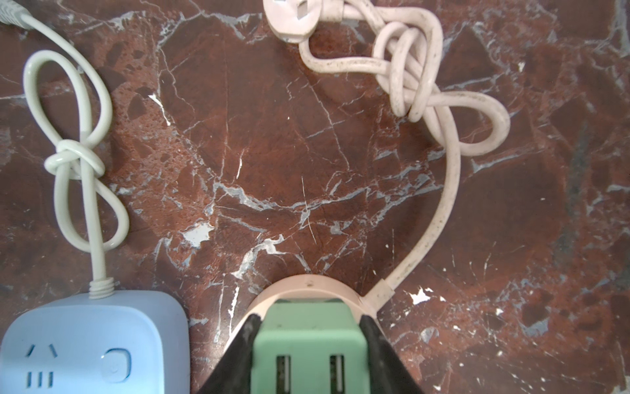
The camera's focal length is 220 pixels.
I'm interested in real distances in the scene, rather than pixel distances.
est. distance the point at (304, 308) to the point at (283, 264) = 5.8 centimetres
measured depth of the point at (169, 115) = 16.3 centimetres
Distance (the point at (546, 113), the point at (441, 95)) = 9.8 centimetres
real distance the point at (499, 216) to the point at (169, 115) = 24.1 centimetres
camera depth of the point at (441, 95) = 12.0 centimetres
